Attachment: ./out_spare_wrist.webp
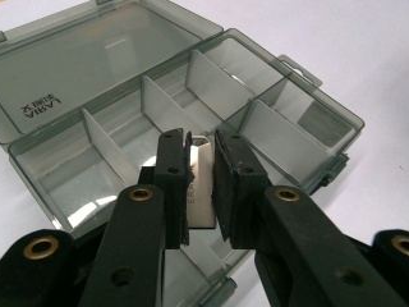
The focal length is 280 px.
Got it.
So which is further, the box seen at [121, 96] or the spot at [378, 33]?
the spot at [378, 33]
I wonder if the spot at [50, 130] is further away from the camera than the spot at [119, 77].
no
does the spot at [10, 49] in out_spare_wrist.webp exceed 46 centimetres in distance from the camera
no
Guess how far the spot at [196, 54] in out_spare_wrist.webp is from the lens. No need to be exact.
21 centimetres
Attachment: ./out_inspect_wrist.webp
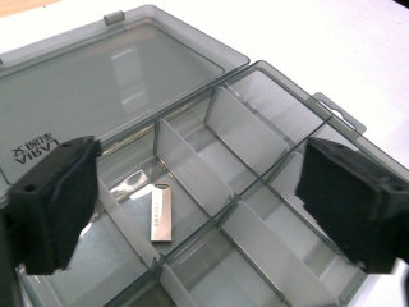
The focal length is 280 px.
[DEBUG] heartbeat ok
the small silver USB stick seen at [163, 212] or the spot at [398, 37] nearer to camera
the small silver USB stick seen at [163, 212]
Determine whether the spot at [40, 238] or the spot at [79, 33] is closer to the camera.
the spot at [40, 238]
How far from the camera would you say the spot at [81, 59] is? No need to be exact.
22 centimetres
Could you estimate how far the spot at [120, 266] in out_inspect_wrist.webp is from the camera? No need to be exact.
15 centimetres
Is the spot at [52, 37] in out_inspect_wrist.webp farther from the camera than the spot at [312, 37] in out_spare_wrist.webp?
no
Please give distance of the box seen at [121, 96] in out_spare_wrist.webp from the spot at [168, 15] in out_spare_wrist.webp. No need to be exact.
14 centimetres
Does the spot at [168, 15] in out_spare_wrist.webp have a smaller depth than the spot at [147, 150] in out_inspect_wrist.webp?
no
